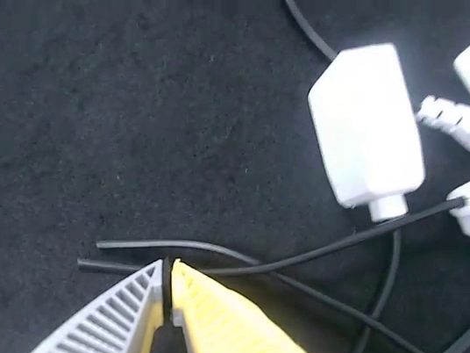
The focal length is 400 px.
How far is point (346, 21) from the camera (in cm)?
16.5
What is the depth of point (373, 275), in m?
0.148
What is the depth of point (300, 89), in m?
0.159
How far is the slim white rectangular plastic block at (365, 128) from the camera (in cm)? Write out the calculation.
Physical size ≈ 5.7 cm
Edge pixels: (346, 50), (388, 218)
Size in the image = √((388 - 346)² + (218 - 50)²) = 173 px
Depth = focal length · physical size / size in the image = 400 · 5.7 / 173 = 13.2 cm
